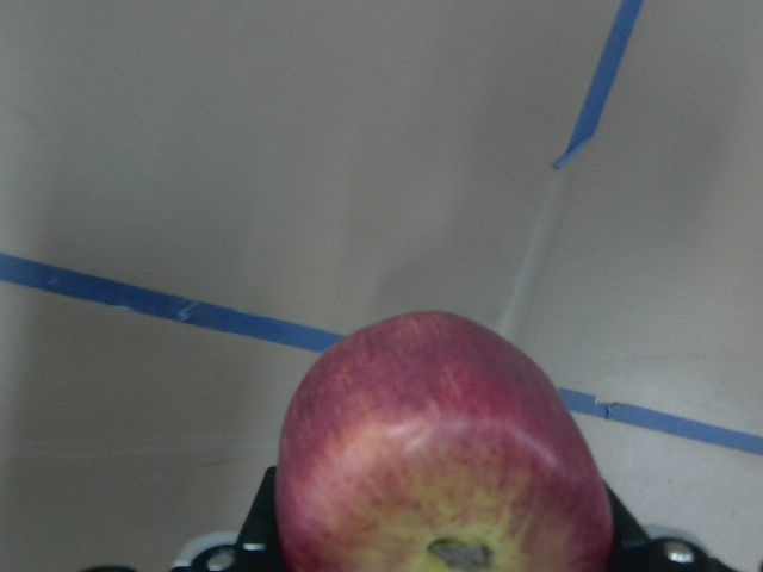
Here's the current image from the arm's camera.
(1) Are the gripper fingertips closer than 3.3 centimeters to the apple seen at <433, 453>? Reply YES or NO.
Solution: NO
